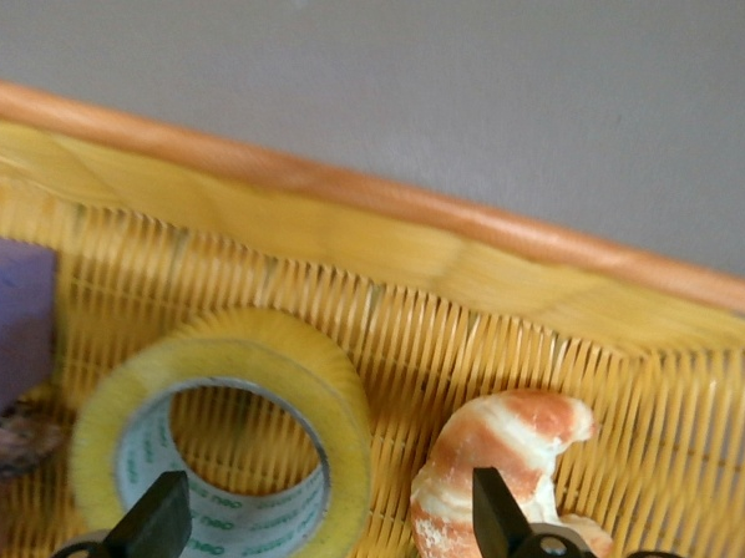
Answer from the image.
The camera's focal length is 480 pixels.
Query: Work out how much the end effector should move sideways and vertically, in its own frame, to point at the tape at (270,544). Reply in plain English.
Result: It's 2.6 centimeters left and 4.2 centimeters down in the gripper's frame.
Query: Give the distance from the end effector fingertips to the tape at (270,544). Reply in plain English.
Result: It's 5.5 centimeters.
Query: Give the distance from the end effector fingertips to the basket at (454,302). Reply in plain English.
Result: It's 8.7 centimeters.
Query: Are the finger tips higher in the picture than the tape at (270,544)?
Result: Yes.
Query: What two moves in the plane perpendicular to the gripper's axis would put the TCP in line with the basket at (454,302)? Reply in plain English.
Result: You'd move 4.9 centimeters right and 5.4 centimeters up.
